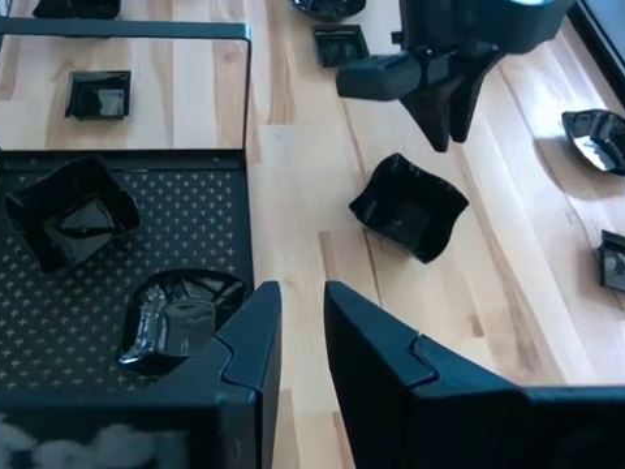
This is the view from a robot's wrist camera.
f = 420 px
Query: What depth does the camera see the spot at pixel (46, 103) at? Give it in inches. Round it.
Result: The spot at pixel (46, 103) sits about 16 inches away.
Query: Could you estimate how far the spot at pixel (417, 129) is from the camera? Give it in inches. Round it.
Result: About 19 inches.
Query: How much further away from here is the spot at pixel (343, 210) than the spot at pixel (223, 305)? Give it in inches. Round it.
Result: The gap is 3 inches.
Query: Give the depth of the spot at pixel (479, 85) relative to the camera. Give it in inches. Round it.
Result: Roughly 14 inches from the viewpoint.
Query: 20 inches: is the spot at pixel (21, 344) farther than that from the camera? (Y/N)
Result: N
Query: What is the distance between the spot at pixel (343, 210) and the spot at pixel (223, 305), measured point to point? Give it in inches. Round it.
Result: Close to 6 inches.
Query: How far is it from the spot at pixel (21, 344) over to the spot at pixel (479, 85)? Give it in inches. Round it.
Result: It comes to 17 inches.
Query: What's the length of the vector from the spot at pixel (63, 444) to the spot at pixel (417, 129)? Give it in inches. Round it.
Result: About 19 inches.
